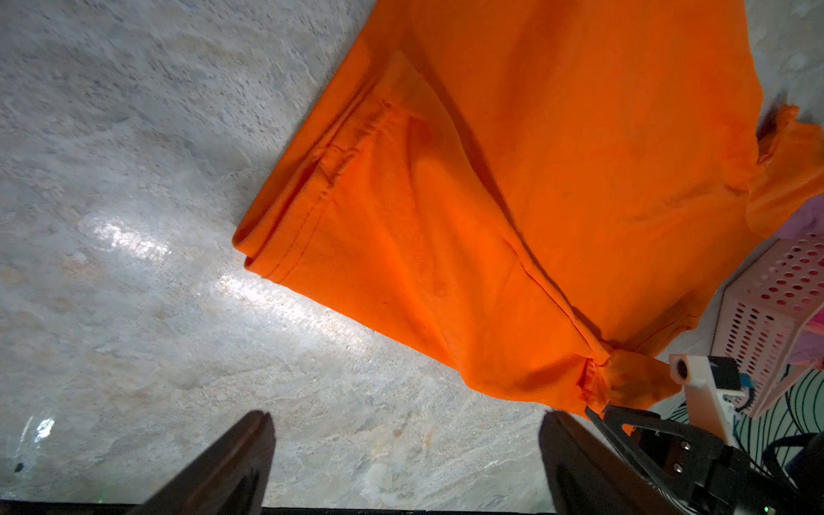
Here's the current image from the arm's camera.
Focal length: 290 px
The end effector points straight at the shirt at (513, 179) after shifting 68mm right and 49mm up.
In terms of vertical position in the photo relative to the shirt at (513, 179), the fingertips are further down.
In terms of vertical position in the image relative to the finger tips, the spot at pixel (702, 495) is further down.
